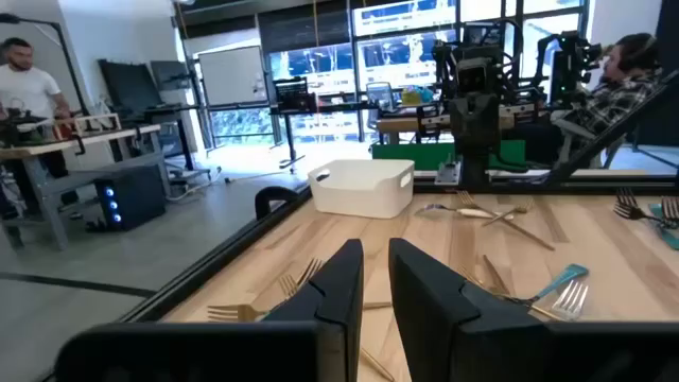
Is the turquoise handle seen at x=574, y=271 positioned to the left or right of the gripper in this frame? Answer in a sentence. The lateral correction needed for the turquoise handle seen at x=574, y=271 is to the right.
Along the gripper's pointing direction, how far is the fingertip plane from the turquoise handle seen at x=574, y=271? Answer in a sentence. The forward distance from the fingertips along the gripper's axis to the turquoise handle seen at x=574, y=271 is 10.8 in.
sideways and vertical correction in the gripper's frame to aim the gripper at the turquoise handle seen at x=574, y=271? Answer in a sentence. Aligning the claw with the turquoise handle seen at x=574, y=271 in the gripper's frame takes 11.0 in to the right and 7.1 in down.
